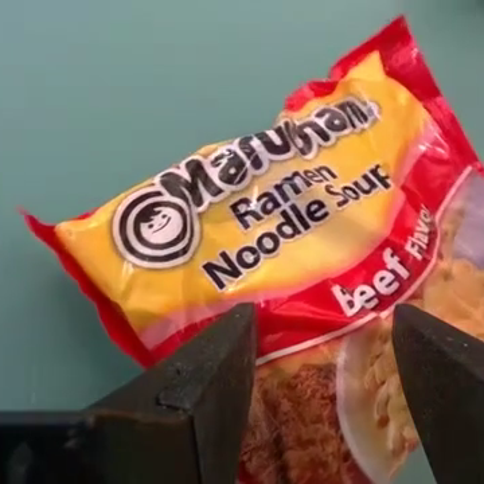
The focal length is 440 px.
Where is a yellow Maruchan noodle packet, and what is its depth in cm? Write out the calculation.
Pixel: (331, 217)
Opposite edges: (228, 141), (416, 432)
Size in pixels = sqrt((416 - 228)^2 + (432 - 141)^2) = 346 px
True size: about 8.9 cm
Depth = focal length * true size / size in pixels = 440 * 8.9 / 346 = 11.3 cm
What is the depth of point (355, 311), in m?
0.109
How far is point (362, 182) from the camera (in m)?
0.121
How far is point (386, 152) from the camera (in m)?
0.127
